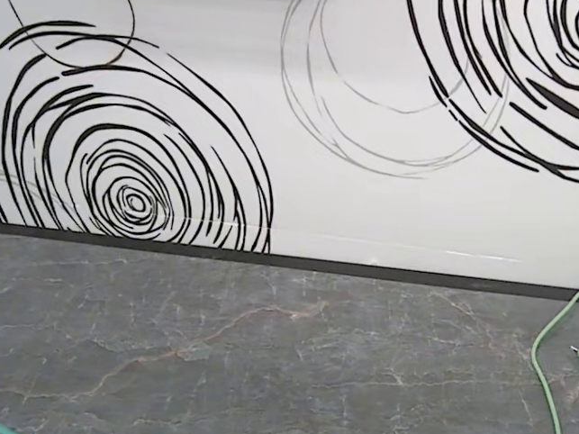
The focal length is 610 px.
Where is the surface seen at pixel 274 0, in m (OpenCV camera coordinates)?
(-0.007, -0.170, 0.533)

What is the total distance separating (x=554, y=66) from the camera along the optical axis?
0.47 meters

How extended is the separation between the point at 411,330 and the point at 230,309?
163mm

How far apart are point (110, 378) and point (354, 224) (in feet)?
0.81

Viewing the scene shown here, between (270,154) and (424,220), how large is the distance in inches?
6.33

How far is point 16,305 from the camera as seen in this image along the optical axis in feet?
1.99

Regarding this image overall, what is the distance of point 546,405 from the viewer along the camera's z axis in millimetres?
431

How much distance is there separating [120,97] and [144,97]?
0.03 m

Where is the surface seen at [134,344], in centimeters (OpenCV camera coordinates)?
(-12.0, 10.0, 54.6)

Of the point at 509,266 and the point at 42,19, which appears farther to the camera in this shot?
the point at 42,19

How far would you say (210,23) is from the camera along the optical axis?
1.857 ft

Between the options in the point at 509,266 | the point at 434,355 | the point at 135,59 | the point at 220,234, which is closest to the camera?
the point at 434,355

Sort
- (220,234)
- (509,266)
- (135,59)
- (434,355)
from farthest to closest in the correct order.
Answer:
1. (220,234)
2. (135,59)
3. (509,266)
4. (434,355)

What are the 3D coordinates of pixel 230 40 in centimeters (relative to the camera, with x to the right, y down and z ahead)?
(-4.5, -14.6, 56.7)

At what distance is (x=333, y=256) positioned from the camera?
63.9 cm

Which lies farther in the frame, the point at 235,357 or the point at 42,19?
the point at 42,19

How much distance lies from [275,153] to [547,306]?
0.29m

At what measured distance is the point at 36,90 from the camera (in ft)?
2.20

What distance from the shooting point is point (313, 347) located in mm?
515

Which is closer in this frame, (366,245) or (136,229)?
(366,245)

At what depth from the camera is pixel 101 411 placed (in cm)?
49.4

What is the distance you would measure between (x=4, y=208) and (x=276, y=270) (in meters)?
0.33

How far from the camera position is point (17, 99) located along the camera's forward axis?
0.68 metres
